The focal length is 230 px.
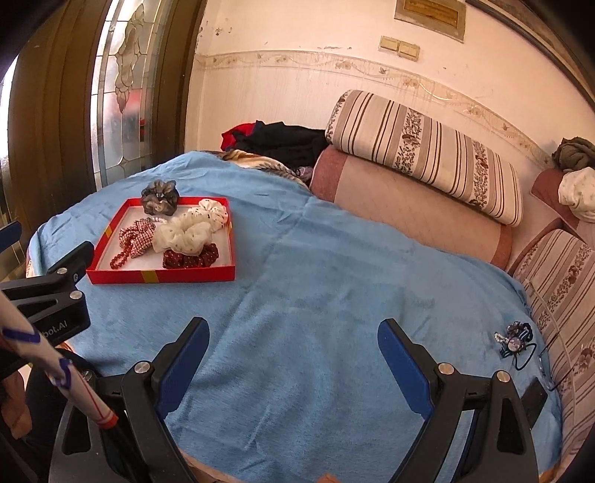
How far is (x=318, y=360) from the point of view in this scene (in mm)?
275

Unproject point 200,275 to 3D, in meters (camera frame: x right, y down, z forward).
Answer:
(-0.143, 0.029, 0.332)

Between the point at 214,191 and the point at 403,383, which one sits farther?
the point at 214,191

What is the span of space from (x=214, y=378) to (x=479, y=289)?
25.78 inches

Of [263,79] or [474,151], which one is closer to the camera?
[474,151]

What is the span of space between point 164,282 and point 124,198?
14.99 inches

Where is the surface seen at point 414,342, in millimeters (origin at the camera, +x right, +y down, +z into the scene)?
(202, 143, 325)

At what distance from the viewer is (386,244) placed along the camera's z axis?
1.825ft

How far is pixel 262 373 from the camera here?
0.246m

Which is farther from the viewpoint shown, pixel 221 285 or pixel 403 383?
pixel 221 285

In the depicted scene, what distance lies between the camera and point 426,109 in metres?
0.675

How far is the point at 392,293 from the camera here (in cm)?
41.0

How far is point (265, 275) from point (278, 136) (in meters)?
0.680

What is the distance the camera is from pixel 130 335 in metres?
0.233

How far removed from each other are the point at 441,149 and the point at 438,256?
1.156 ft

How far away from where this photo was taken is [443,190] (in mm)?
577

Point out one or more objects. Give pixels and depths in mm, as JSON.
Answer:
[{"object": "red tray", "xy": [160, 277], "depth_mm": 307}]

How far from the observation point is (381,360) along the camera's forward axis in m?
0.286
